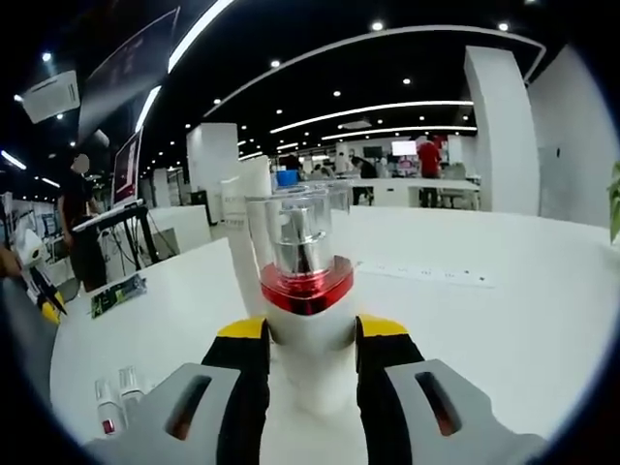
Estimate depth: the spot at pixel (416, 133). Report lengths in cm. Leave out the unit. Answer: 486.9
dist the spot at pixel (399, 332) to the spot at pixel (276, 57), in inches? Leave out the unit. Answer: 135.9
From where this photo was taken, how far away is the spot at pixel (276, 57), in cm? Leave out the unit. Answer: 225.0
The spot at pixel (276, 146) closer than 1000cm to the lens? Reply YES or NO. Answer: YES
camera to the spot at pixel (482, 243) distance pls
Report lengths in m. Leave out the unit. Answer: 0.363
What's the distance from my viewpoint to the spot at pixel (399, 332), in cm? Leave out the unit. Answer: 7.9
